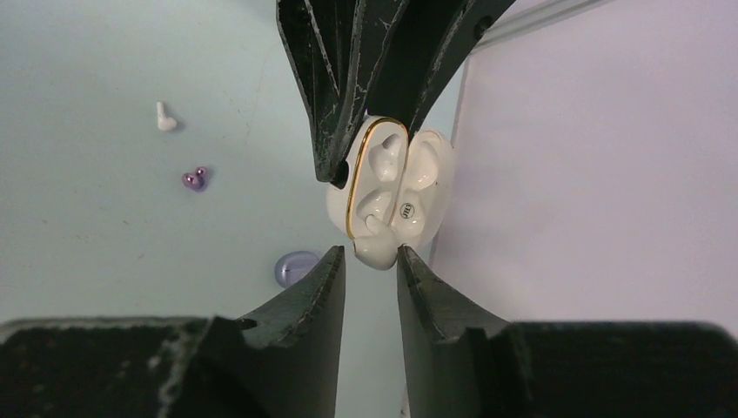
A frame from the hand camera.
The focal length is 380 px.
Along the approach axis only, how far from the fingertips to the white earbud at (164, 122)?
Ignoring sideways offset, the white earbud at (164, 122) is ahead of the fingertips along the gripper's axis by 243 millimetres.
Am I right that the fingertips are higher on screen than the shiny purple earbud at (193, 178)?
No.
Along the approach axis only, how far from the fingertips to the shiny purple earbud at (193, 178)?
Ignoring sideways offset, the shiny purple earbud at (193, 178) is ahead of the fingertips along the gripper's axis by 205 millimetres.
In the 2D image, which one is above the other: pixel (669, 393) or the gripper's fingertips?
In the 2D image, the gripper's fingertips are above pixel (669, 393).
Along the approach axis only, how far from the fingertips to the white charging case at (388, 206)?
Ignoring sideways offset, the white charging case at (388, 206) is ahead of the fingertips along the gripper's axis by 19 millimetres.
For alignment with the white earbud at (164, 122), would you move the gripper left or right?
Compared with the jaws, the white earbud at (164, 122) is off to the left.
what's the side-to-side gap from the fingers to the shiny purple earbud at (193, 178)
The left/right gap between the gripper fingers and the shiny purple earbud at (193, 178) measures 196 millimetres to the left.
